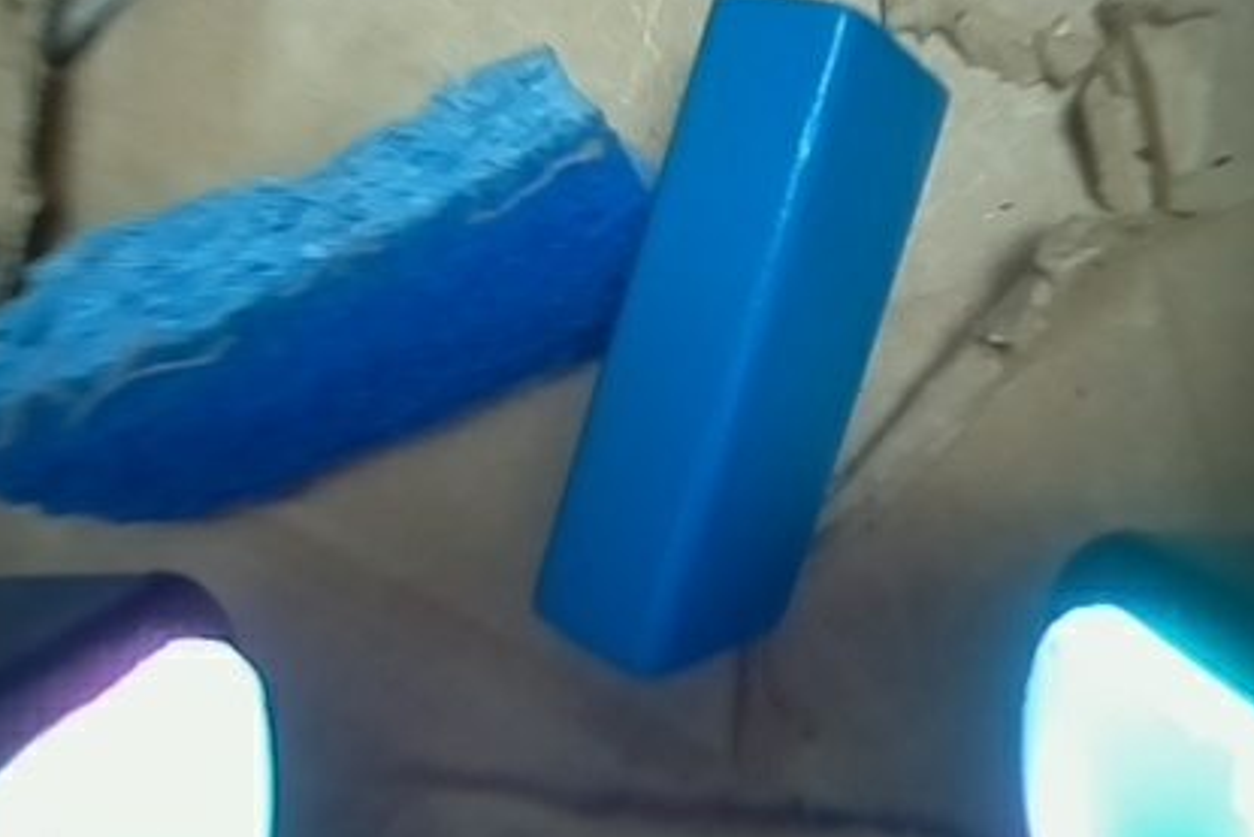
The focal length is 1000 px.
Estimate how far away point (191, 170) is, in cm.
11.3
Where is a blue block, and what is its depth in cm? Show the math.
Position in the image: (811, 119)
Endpoints: (641, 671), (845, 7)
Size in the image = √((845 - 641)² + (671 - 7)²) = 695 px
Physical size ≈ 6.1 cm
Distance from the camera = focal length × physical size / size in the image = 1000 × 6.1 / 695 = 8.8 cm
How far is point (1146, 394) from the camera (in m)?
0.112
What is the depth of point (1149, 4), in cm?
10.7
